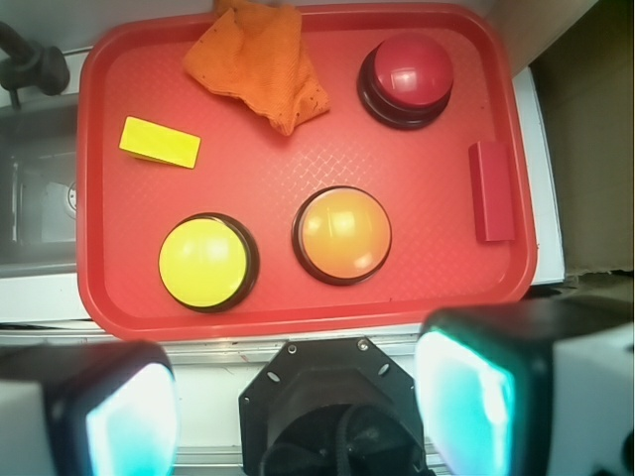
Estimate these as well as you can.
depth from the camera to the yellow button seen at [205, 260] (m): 0.26
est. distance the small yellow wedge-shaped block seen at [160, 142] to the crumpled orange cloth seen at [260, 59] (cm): 11
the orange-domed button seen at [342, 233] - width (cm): 8
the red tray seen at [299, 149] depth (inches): 12
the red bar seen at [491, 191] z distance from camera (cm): 29
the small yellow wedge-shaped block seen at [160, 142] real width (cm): 3
